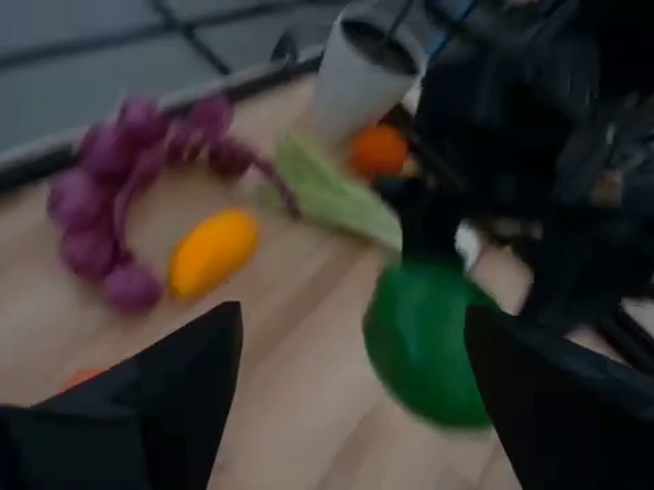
Is the spot at pixel column 225, row 71 or the spot at pixel column 32, row 91 the nearer one? Reply in plain English.
=> Of the spot at pixel column 32, row 91 and the spot at pixel column 225, row 71, the one nearer the lens is the spot at pixel column 32, row 91.
Estimate depth: the spot at pixel column 342, row 139. Use inches. Reply in plain English.
=> Looking through the camera, the spot at pixel column 342, row 139 is about 25.3 in away.
I'd like to know the distance between the spot at pixel column 469, row 324 and the spot at pixel column 225, row 71. Use inches. Reply in plain English.
=> The real-world distance between the spot at pixel column 469, row 324 and the spot at pixel column 225, row 71 is approximately 80.4 in.
